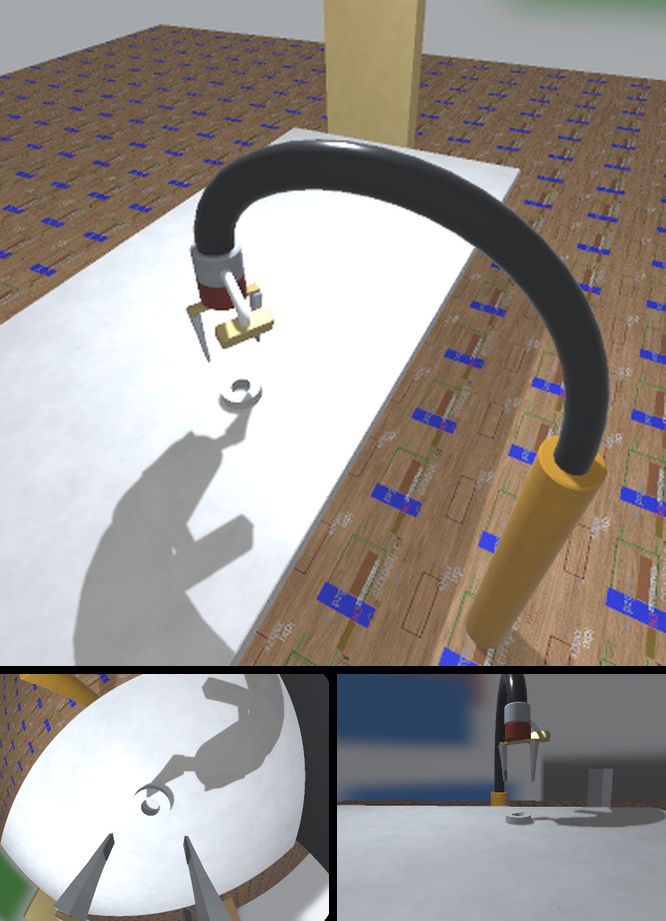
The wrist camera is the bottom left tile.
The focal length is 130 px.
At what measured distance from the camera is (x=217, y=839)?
275 mm

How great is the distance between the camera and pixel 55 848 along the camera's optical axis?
263mm

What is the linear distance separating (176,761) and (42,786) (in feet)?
0.97

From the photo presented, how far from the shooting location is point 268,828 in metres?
0.28

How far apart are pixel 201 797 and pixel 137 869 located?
244 mm

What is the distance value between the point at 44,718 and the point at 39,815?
1.08m

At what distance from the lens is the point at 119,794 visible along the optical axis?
8.64 inches

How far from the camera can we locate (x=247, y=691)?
0.515ft

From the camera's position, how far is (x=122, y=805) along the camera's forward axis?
22.7cm

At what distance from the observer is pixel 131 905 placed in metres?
0.40

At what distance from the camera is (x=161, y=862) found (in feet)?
0.95

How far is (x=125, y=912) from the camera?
44.0cm

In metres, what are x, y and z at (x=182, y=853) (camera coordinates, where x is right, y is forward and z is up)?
(0.044, 0.282, -0.131)

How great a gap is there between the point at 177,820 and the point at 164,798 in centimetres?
6.2

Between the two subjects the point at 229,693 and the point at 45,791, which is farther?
the point at 45,791

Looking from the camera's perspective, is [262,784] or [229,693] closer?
[229,693]

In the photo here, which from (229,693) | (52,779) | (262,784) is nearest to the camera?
(229,693)

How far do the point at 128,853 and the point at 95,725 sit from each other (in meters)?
0.28

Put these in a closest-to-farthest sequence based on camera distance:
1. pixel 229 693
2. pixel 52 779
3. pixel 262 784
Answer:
1. pixel 229 693
2. pixel 52 779
3. pixel 262 784

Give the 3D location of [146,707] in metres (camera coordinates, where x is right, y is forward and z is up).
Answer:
(-0.026, 0.169, 0.144)

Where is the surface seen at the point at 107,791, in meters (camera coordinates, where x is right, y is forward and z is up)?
(-0.103, 0.215, 0.012)

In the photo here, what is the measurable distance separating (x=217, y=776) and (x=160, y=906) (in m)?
0.55
